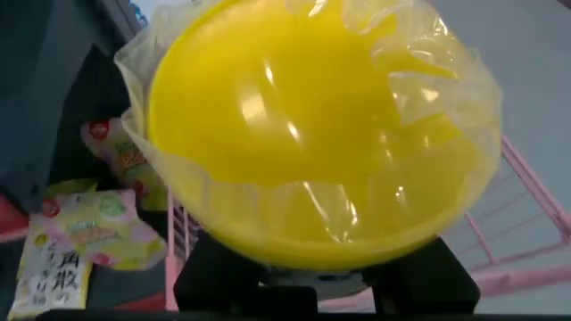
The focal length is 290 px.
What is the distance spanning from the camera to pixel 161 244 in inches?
20.84

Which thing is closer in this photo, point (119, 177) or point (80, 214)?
point (80, 214)

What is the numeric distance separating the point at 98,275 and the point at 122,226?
196 mm

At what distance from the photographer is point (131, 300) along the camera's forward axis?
538mm

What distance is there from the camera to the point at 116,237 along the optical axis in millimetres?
464

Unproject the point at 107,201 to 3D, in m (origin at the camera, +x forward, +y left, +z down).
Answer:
(0.433, 0.258, 0.060)

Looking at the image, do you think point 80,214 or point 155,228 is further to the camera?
point 155,228

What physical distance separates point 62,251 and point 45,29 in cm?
44.7

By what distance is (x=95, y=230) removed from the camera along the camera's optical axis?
453 mm

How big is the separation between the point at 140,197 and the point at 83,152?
0.471ft

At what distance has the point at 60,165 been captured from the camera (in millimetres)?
594

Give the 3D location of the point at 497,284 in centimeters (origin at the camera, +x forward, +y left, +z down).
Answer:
(32.4, -23.9, 13.7)

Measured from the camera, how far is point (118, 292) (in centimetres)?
54.5

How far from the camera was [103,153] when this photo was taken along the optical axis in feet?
1.75

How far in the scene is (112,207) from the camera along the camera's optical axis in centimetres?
43.3

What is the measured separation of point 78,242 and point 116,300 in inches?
5.73

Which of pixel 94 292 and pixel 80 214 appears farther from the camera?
pixel 94 292

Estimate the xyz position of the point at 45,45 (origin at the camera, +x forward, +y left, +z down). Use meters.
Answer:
(0.290, 0.234, -0.115)

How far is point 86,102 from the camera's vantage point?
0.50 metres

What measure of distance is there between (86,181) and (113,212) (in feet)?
0.83

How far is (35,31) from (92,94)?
21.3cm
